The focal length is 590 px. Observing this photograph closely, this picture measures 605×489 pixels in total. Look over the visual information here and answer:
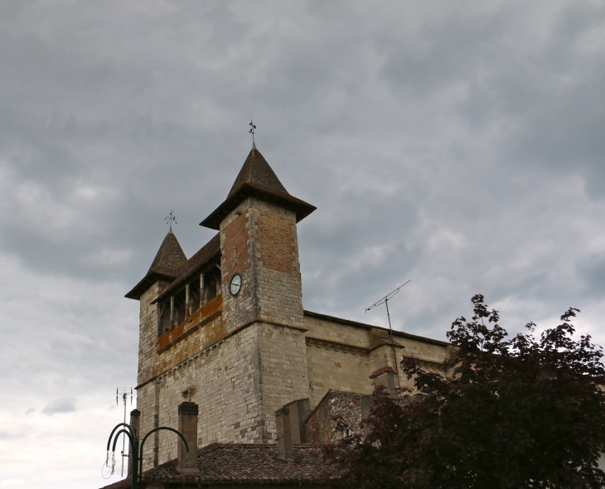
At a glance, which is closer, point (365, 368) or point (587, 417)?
point (587, 417)

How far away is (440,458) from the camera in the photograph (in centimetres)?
1049

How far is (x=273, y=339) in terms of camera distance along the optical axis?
70.9 ft

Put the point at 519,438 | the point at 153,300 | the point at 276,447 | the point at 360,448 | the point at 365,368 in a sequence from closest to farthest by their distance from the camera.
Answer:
the point at 519,438 → the point at 360,448 → the point at 276,447 → the point at 365,368 → the point at 153,300

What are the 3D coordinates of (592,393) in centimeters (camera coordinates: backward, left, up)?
(-1041, -513, -263)

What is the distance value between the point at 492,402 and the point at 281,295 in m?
12.5

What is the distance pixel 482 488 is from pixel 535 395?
6.47 feet

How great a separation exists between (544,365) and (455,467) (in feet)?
8.20

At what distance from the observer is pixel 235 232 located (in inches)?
959

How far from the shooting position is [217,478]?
14305 millimetres

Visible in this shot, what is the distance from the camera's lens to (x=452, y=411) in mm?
10961

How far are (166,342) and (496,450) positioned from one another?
19.9 meters

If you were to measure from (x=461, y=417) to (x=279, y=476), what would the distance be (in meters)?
6.07

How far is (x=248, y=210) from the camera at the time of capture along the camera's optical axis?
2395cm

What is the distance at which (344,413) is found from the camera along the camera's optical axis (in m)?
18.4

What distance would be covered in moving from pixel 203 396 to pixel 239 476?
9233 millimetres

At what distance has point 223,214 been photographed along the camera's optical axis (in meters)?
25.6

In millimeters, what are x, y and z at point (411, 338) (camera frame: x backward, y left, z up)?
(-26969, -4991, -4308)

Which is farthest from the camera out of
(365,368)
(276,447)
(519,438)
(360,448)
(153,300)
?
(153,300)

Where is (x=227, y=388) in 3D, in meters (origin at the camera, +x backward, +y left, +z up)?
(-22.08, 2.81, -5.39)

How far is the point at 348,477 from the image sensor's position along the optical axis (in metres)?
11.9

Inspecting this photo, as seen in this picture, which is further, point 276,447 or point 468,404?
point 276,447
